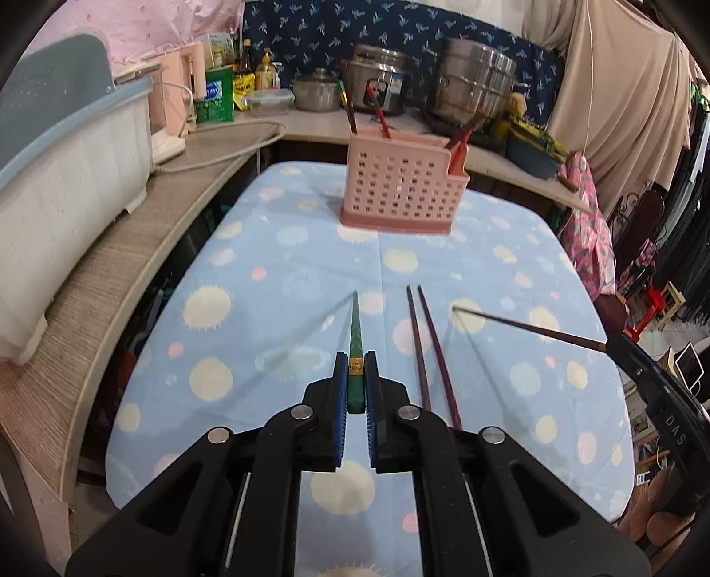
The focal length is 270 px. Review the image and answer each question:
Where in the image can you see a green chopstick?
(356, 329)

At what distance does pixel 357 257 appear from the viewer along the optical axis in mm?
371

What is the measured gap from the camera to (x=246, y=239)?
14.57 inches

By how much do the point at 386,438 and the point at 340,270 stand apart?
294mm

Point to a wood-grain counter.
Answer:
[111, 266]

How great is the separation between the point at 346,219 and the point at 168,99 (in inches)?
21.12

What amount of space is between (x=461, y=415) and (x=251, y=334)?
0.769 feet

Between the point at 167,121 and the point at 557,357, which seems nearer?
the point at 557,357

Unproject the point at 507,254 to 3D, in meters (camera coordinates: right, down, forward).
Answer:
(0.265, -0.058, 0.424)

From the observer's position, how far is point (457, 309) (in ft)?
1.085

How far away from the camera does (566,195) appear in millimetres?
708

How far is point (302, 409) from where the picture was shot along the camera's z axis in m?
0.074

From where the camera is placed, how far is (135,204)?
0.293 m

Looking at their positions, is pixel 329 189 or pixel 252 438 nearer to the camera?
pixel 252 438

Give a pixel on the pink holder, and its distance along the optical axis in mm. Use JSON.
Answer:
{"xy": [402, 191], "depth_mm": 373}

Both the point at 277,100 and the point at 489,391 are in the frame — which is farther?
the point at 277,100

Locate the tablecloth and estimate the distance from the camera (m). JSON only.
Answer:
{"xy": [275, 266], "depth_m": 0.342}

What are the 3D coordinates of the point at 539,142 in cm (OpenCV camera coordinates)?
(57.8, -45.9, 62.4)

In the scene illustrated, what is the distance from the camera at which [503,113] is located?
31.45 inches

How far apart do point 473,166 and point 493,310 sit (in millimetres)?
490

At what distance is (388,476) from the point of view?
0.647 feet
